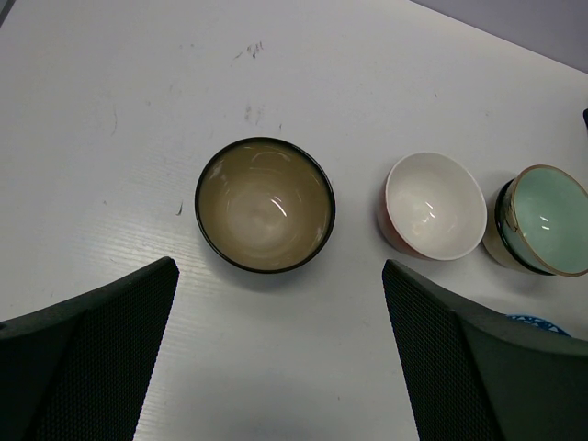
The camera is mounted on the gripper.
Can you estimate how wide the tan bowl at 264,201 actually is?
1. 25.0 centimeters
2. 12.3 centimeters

2.

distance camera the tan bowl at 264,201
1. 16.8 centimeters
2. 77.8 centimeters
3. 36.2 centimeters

3.

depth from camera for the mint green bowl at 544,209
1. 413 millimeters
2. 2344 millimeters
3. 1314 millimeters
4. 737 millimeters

1.

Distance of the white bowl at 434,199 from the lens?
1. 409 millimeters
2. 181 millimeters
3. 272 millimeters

1.

